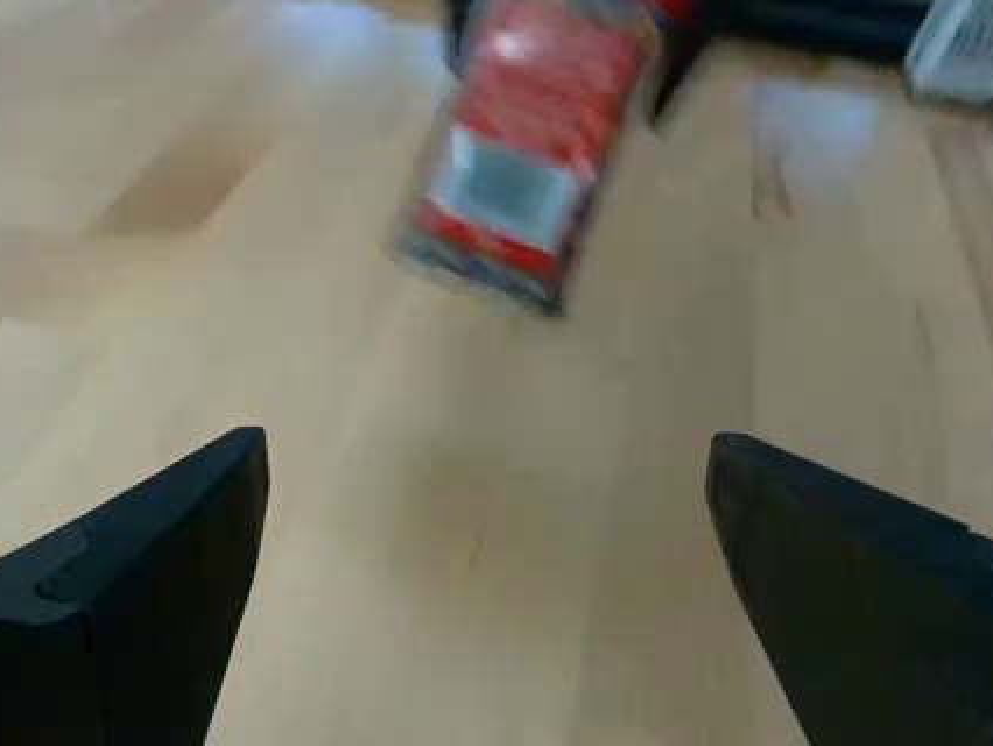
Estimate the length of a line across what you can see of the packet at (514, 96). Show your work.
Real span ≈ 3.9 cm
Opposite edges: (458, 74), (616, 137)
Apparent span = sqrt((616 - 458)^2 + (137 - 74)^2) = 170 px
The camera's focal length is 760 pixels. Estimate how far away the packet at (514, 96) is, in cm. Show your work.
Depth = focal length * real span / apparent span = 760 * 3.9 / 170 = 17.4 cm
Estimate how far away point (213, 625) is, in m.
0.085
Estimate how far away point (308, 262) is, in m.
0.319
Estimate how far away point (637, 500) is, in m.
0.245
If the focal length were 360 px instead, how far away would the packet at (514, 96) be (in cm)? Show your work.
Depth = focal length * real span / apparent span = 360 * 3.9 / 170 = 8.3 cm
